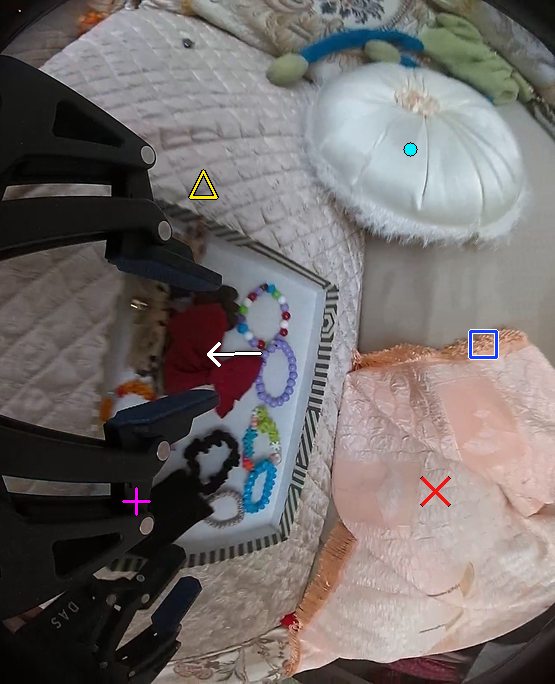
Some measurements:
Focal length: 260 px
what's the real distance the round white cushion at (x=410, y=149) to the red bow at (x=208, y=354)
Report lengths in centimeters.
34.1 centimetres
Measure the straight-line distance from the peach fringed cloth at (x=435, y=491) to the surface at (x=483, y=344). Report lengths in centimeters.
21.8 centimetres
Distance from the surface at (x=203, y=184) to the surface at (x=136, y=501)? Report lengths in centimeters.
27.0 centimetres
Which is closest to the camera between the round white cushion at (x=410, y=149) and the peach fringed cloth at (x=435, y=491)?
the round white cushion
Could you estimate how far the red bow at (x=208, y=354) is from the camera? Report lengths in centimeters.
21.2 centimetres
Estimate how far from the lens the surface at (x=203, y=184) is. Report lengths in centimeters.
23.1 centimetres
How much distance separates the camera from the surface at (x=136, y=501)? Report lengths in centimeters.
6.5 centimetres
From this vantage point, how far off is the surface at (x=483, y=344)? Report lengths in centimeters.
28.7 centimetres
